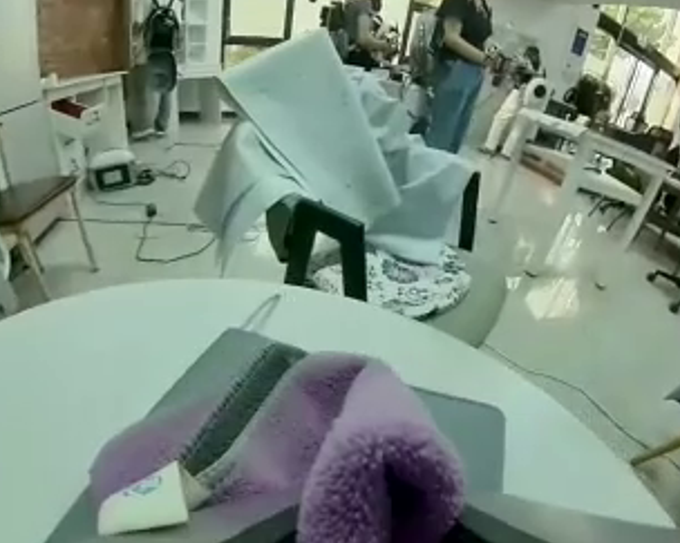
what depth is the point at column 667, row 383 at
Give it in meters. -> 1.040 m
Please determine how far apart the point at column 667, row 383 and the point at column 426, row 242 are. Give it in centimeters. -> 137.1 cm
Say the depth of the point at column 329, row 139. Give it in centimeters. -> 62.2 cm
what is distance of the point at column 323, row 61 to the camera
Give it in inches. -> 24.4 in
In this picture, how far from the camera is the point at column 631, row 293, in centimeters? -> 164.1 cm
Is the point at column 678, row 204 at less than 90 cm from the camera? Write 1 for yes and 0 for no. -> 0
